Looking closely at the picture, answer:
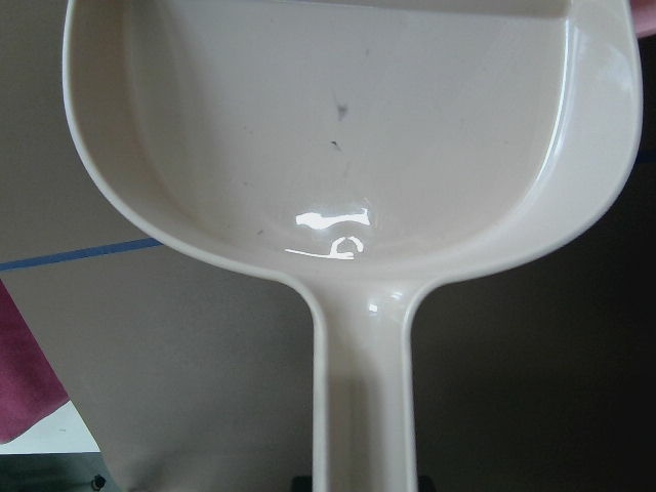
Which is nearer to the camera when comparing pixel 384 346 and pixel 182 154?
pixel 384 346

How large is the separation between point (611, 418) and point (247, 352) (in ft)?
1.27

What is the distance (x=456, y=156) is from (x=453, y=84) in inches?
1.21

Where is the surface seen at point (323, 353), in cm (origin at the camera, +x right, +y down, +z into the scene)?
(-0.1, 3.0, 13.7)

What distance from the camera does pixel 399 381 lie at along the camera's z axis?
134 mm

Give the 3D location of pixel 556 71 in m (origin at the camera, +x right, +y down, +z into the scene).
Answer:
(0.099, -0.077, 0.207)

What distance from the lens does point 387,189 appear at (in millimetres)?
200

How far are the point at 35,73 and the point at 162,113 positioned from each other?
32.1 centimetres

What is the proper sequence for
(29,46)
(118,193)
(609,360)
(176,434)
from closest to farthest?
(118,193) < (29,46) < (609,360) < (176,434)

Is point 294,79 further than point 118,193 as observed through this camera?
Yes

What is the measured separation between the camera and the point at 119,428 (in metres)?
0.64

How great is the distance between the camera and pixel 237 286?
49.9 centimetres

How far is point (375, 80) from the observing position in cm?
20.1

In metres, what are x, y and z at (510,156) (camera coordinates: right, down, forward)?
(0.078, -0.039, 0.203)

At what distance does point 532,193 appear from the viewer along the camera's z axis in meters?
0.20

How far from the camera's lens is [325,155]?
7.88 inches

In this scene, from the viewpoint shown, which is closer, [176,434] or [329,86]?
[329,86]

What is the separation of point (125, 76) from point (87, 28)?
0.02 m

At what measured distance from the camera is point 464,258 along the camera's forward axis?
0.582ft

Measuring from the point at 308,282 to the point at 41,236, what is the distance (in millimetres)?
477

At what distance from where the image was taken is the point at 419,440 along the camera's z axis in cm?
54.6

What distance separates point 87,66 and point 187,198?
0.201 ft

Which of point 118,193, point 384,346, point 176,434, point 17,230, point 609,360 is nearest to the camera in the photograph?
point 384,346
